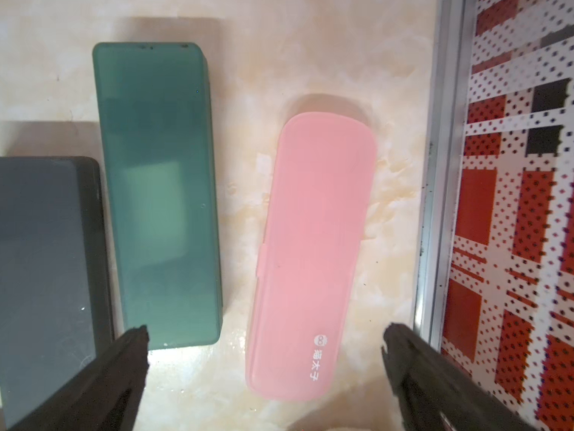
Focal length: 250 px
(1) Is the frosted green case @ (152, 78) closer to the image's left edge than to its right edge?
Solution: yes
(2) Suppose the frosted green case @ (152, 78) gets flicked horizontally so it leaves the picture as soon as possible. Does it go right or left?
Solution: left
